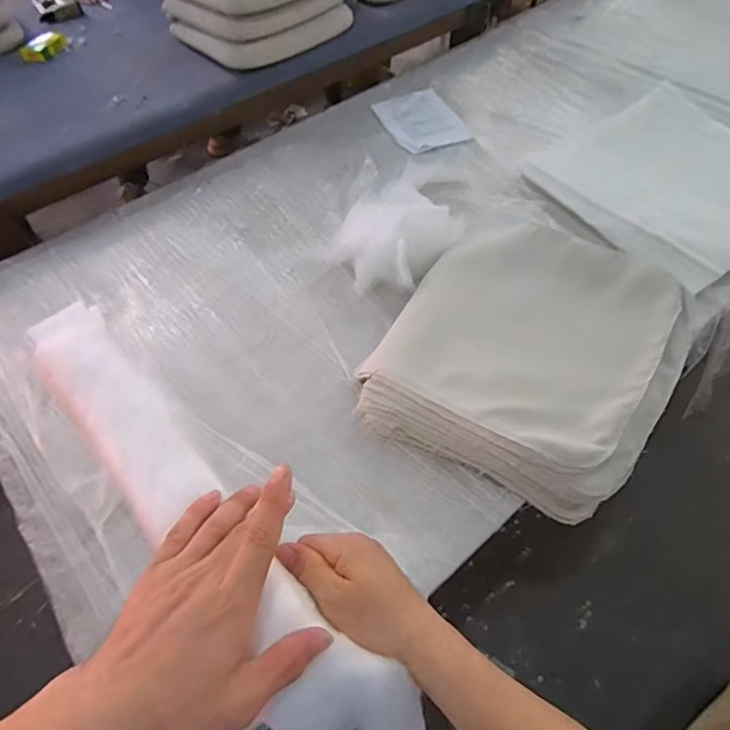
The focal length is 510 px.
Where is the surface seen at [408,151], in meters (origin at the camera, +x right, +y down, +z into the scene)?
(0.118, -0.580, 1.386)

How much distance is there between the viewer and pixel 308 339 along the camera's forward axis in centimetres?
105.1

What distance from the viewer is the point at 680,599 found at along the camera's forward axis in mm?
1311

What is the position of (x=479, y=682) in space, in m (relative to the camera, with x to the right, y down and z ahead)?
(0.077, 0.214, 0.344)

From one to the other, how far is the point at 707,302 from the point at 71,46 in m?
1.862

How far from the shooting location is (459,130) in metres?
1.437

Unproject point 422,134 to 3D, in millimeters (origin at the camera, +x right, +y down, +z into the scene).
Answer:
(160, -645, 1430)

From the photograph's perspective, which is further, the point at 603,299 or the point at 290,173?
the point at 290,173

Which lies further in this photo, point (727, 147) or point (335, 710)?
point (727, 147)

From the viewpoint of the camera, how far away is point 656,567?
135.8 centimetres

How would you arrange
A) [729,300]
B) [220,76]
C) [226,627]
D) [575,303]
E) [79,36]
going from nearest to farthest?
[226,627] < [575,303] < [729,300] < [220,76] < [79,36]

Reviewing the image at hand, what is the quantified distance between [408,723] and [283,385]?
0.685 meters

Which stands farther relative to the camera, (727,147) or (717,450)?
(717,450)

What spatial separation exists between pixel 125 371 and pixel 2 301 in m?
0.938

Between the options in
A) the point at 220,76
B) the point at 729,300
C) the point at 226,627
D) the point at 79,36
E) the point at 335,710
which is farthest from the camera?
the point at 79,36

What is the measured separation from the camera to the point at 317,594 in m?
0.384

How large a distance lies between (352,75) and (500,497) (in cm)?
232.4

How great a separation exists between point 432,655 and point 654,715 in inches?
45.85

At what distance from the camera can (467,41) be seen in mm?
1745

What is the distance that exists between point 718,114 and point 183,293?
147.2 centimetres

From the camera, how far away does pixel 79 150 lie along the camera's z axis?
1306mm

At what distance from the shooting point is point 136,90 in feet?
4.593

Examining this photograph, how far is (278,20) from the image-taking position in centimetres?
138.1
